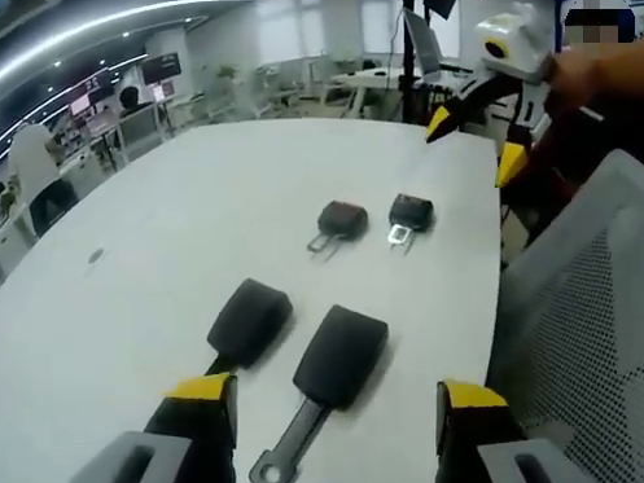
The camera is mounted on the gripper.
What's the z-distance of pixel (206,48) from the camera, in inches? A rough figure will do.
The camera is 159 inches from pixel (206,48).
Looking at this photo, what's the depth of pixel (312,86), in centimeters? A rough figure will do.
I'd estimate 367 centimeters.
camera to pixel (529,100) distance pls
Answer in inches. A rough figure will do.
Its depth is about 7 inches.
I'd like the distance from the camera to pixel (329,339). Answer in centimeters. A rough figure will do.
Pixel (329,339) sits about 20 centimeters away.
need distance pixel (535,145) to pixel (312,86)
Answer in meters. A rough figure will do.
My estimate is 4.15 meters.
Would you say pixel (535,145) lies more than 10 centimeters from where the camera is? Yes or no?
yes
